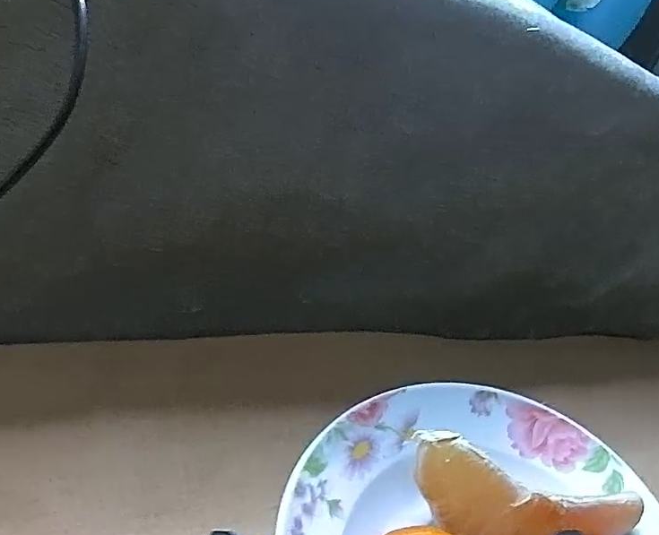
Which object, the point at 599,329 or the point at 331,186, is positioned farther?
the point at 599,329

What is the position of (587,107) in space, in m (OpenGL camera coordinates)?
(0.122, 0.085, -0.245)

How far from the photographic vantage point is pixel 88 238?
0.216 m

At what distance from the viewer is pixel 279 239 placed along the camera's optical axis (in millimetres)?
248

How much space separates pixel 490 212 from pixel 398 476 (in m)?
0.140

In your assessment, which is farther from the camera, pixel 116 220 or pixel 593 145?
pixel 593 145

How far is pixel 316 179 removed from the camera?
23.5 centimetres

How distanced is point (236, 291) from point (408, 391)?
93 millimetres

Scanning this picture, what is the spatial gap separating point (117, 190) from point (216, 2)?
0.081m

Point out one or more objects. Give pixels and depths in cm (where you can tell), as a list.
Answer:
- black cable (80, 42)
- pomelo segment (515, 501): 18.3 cm
- floral plate (318, 483): 18.5 cm
- grey cushion (229, 142): 21.2 cm

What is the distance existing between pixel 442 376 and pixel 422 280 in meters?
0.054

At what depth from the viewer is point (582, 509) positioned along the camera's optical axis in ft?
0.611

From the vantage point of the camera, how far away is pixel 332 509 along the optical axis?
182 mm

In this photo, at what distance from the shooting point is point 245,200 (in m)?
0.230

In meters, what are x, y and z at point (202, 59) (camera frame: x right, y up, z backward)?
(-0.047, 0.077, -0.188)

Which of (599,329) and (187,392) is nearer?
(187,392)

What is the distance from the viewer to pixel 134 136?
0.648ft

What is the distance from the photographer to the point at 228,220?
0.234 meters
